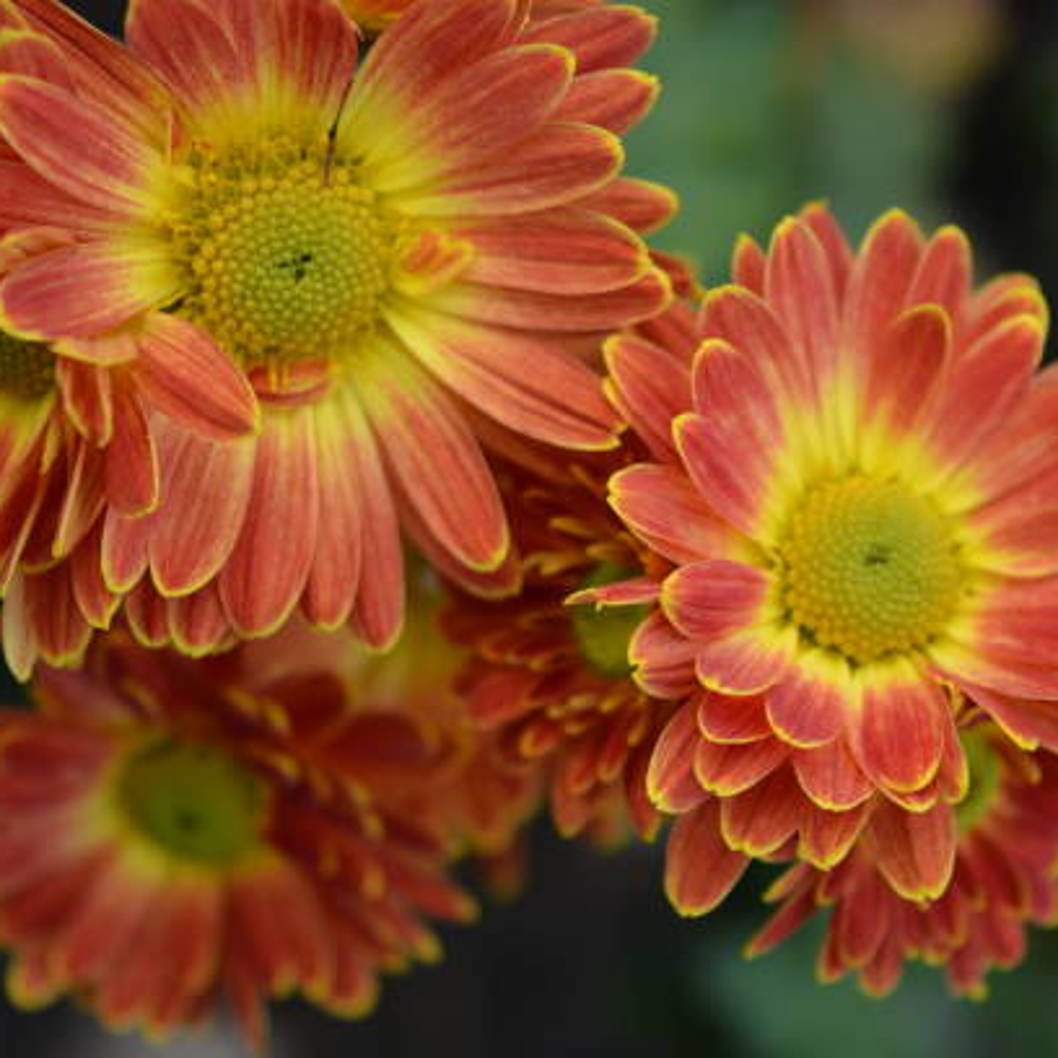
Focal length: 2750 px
The camera sees the spot at pixel (527,136) at a depth of seven inches.
The camera sees the flower petal near (512,377) at a depth of seven inches.
The camera sees the flower disc floret near (283,252) at a depth of seven inches.
The camera sees the daisy-like bloom near (888,551) at a depth of eight inches.
The camera sees the orange petal near (701,862) at a depth of seven inches.
